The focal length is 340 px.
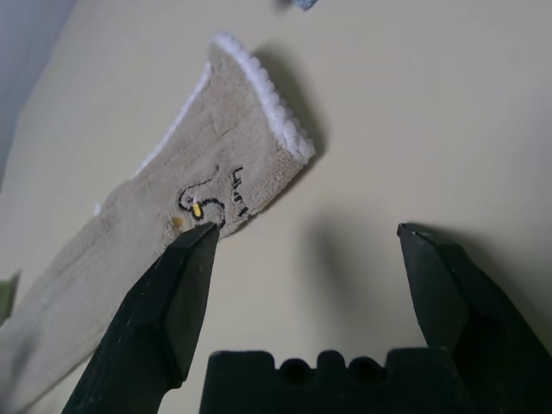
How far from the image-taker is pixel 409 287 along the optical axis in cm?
11.5

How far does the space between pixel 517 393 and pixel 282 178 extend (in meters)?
0.120

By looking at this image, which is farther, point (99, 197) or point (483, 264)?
point (99, 197)

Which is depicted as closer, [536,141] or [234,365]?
[234,365]

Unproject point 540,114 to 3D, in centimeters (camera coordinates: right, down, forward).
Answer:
(8.2, -2.8, 10.2)

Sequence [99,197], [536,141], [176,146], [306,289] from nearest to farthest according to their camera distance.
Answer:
[536,141] → [306,289] → [176,146] → [99,197]

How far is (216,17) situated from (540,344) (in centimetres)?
30.1

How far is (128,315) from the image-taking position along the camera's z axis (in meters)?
0.075

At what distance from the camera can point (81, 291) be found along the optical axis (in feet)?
0.962

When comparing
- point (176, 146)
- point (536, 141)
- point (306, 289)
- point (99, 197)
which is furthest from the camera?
point (99, 197)

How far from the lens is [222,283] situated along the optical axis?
18.3cm

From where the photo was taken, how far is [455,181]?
11.4 centimetres

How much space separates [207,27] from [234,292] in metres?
0.230

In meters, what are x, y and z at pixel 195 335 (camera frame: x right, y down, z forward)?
(-0.021, 0.036, 0.096)

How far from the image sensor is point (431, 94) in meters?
0.129

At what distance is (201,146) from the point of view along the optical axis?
0.723 feet

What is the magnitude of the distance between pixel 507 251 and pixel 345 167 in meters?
0.069

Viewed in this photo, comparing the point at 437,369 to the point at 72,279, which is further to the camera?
the point at 72,279

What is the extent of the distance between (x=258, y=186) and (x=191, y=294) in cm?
8.8

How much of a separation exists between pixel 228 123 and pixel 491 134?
0.140m

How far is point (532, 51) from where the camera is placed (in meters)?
0.108

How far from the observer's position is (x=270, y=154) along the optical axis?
170mm

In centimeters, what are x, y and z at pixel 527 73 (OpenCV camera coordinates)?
(8.3, -4.3, 10.8)
